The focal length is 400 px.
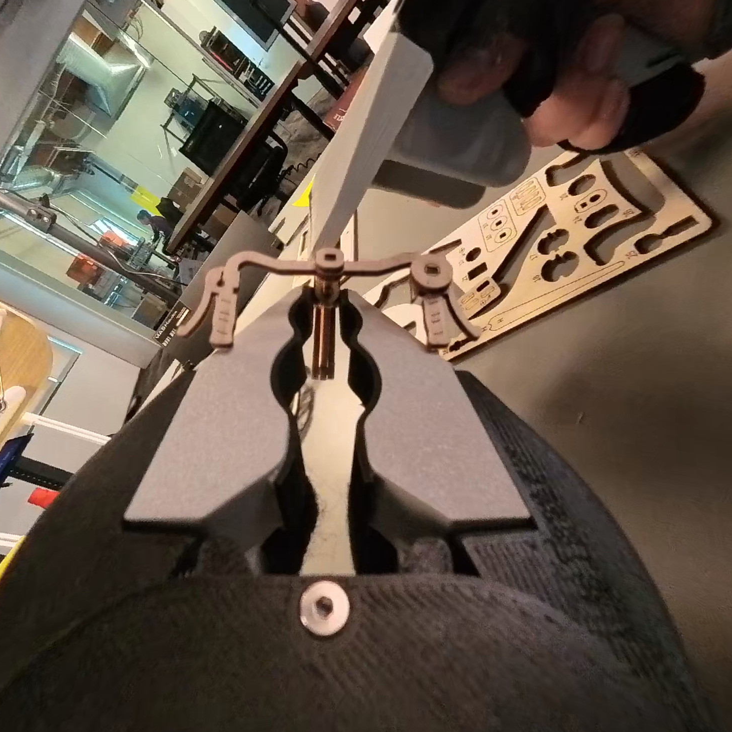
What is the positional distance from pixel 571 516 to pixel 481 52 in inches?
4.67

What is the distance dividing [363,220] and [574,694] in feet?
1.165

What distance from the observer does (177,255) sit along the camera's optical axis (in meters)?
2.225

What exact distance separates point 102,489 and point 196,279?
59.9 cm

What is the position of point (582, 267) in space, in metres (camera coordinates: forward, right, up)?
(0.163, 0.083, 0.040)

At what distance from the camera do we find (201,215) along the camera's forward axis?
7.614 feet

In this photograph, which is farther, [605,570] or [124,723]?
[605,570]

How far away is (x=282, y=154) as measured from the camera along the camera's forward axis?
8.689 ft

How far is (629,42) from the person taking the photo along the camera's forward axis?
5.38 inches

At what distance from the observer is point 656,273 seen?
0.147m

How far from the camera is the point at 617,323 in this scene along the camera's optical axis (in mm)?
149

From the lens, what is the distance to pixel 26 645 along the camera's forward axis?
0.049 metres

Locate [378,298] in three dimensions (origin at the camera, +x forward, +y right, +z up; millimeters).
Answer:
(269, 7, 47)

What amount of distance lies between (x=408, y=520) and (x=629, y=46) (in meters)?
0.171

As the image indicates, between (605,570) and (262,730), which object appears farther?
(605,570)

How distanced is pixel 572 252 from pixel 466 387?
110mm

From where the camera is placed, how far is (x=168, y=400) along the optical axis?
0.084 meters

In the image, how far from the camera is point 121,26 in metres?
4.146

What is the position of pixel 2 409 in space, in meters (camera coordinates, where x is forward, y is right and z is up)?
(0.360, -0.350, -0.041)
